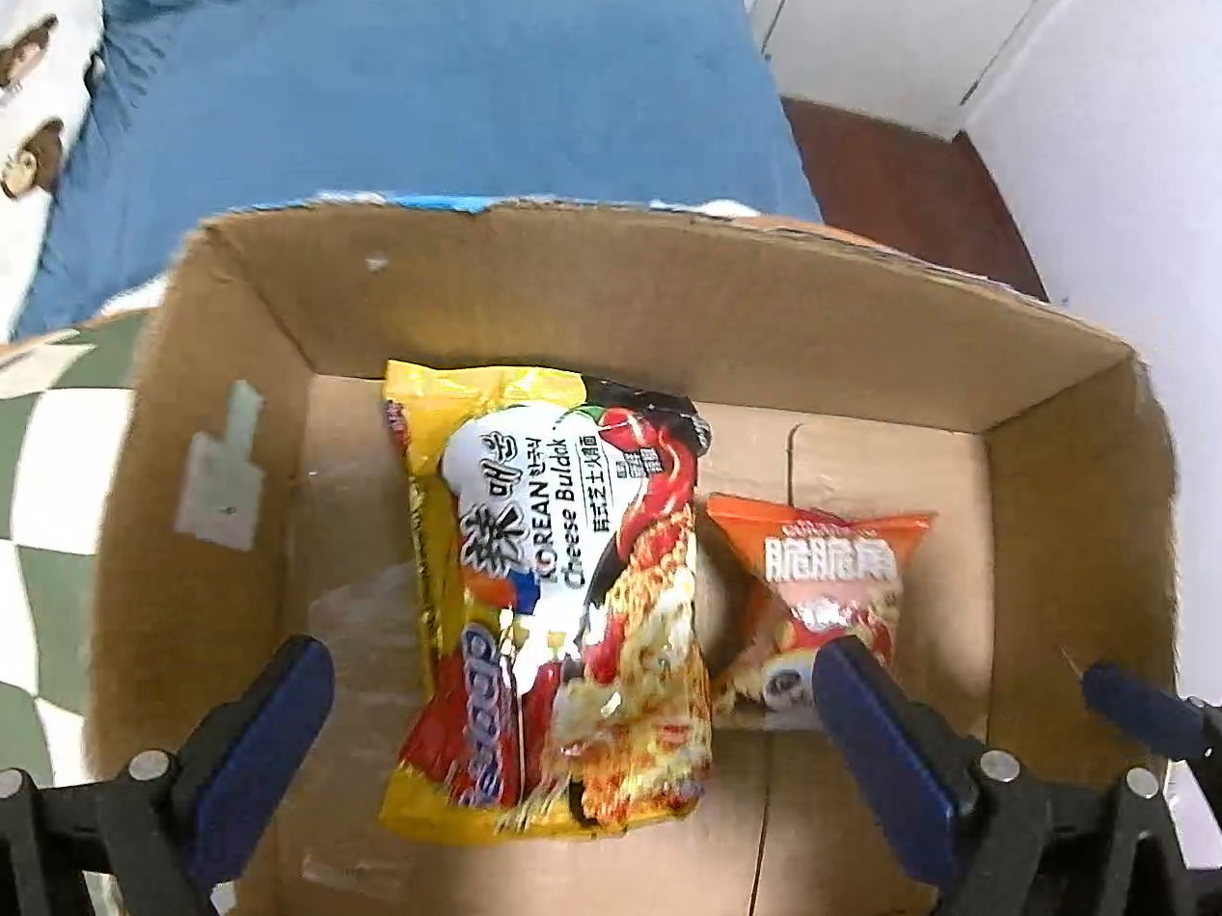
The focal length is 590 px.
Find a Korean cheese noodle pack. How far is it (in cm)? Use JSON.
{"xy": [553, 485], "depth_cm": 20.3}
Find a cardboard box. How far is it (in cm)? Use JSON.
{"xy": [857, 381], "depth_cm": 22.8}
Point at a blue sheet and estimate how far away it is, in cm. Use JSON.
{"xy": [494, 71], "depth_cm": 75.3}
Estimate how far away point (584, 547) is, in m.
0.196
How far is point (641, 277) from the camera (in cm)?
17.6
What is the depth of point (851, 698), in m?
0.096
